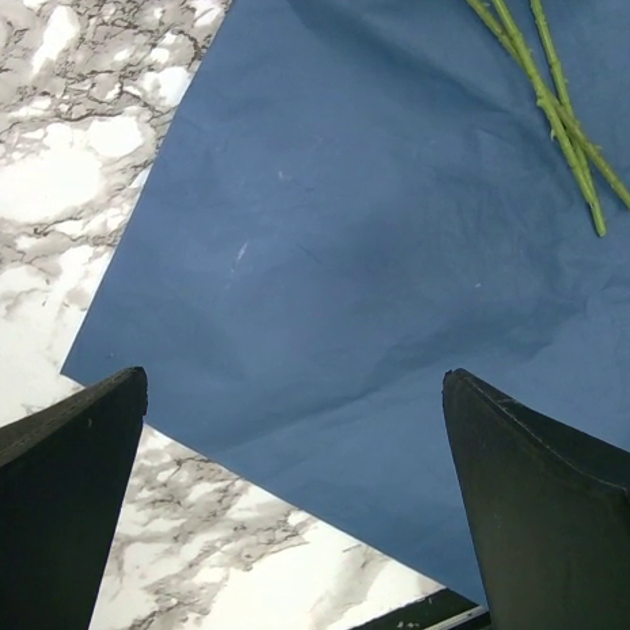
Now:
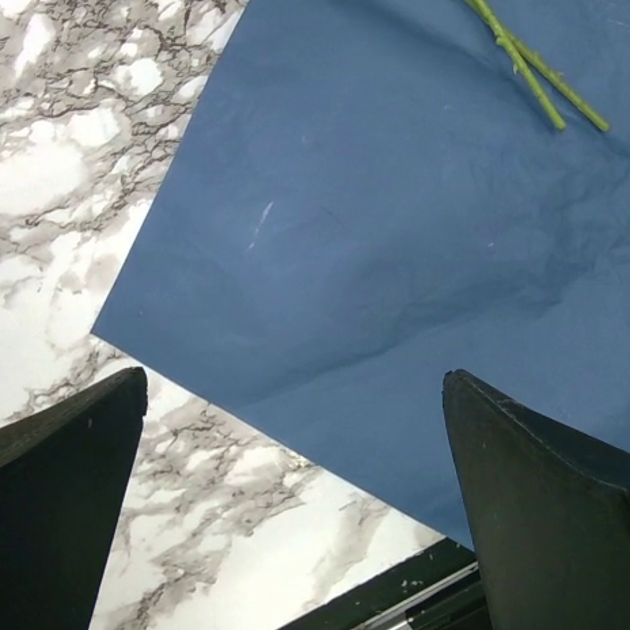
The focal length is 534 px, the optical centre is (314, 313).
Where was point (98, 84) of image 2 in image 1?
[123, 90]
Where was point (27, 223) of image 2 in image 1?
[36, 232]
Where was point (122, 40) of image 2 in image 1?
[153, 44]
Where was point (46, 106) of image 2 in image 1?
[65, 108]
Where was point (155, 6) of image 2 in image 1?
[192, 10]
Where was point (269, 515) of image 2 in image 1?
[270, 551]
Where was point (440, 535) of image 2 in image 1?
[441, 585]
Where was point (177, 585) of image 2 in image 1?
[168, 614]
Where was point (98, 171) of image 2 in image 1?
[116, 184]
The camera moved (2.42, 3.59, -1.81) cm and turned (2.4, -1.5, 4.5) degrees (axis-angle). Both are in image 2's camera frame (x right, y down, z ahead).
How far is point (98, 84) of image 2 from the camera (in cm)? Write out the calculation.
Match in image 1: (123, 90)
Lens distortion: small
With the camera's turn undone = (123, 90) rotated by (-2.4, 1.5, -4.5) degrees = (126, 132)
Shift in y = 132 - 84 = 48 px
Pixels from centre = 132 - 313 = -181 px
Depth = (focal length * move down - pixels from centre * move ahead) / shift = (534 * 3.59 - (-181) * (-1.81)) / 48 = (1917.06 - 327.61) / 48 = 1589.45 / 48 = 33.1 cm
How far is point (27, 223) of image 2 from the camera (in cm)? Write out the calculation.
Match in image 1: (36, 232)
Lens distortion: small
With the camera's turn undone = (36, 232) rotated by (-2.4, 1.5, -4.5) degrees = (50, 277)
Shift in y = 277 - 223 = 54 px
Pixels from centre = 277 - 313 = -36 px
Depth = (focal length * move down - pixels from centre * move ahead) / shift = (534 * 3.59 - (-36) * (-1.81)) / 54 = (1917.06 - 65.16) / 54 = 1851.9 / 54 = 34.3 cm
